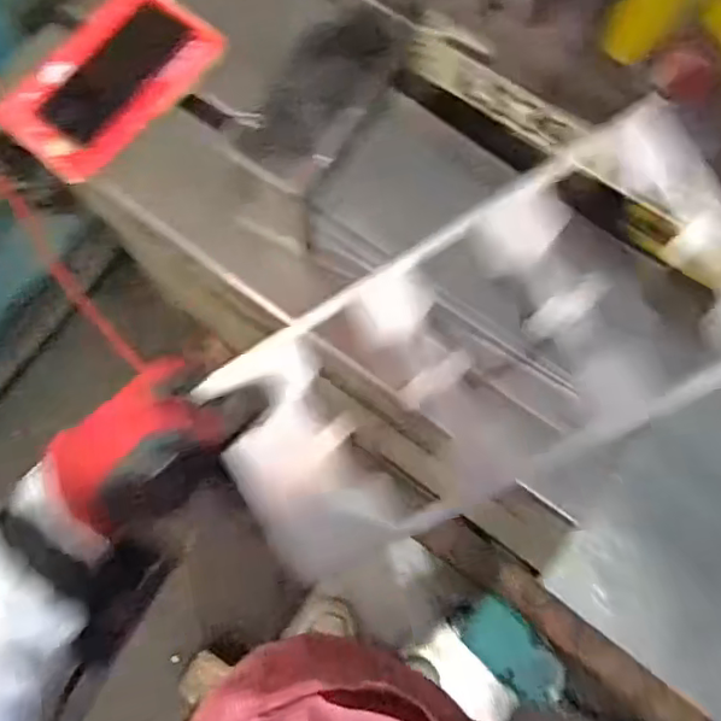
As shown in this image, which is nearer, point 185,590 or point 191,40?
point 191,40

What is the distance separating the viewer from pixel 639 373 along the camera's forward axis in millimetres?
333

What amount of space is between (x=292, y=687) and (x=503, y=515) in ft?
0.68

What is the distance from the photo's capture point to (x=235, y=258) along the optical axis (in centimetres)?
66.9

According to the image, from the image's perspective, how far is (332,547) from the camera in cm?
36.8

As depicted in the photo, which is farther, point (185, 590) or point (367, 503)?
point (185, 590)

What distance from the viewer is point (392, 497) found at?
0.36 m

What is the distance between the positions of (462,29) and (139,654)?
1.24 m

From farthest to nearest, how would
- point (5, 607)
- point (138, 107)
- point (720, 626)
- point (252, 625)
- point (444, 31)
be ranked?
point (252, 625) > point (138, 107) > point (720, 626) > point (444, 31) > point (5, 607)

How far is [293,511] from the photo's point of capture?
0.37 m

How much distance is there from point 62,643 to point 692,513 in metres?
0.46

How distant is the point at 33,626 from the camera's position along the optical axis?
1.142 ft

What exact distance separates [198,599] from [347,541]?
1.07 meters

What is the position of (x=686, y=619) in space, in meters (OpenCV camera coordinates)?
(0.245, 0.193, 0.563)

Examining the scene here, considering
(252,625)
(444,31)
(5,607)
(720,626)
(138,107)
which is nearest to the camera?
(5,607)

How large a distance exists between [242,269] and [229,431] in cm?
33.7

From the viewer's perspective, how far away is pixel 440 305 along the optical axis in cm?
33.5

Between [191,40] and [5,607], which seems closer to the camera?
[5,607]

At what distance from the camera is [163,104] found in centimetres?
64.3

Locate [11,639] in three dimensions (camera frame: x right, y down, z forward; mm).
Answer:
(-166, 132, 338)

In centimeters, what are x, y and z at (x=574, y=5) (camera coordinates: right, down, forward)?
(15.6, -25.9, 50.1)

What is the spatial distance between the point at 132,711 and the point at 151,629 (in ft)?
0.44

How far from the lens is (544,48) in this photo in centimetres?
52.1
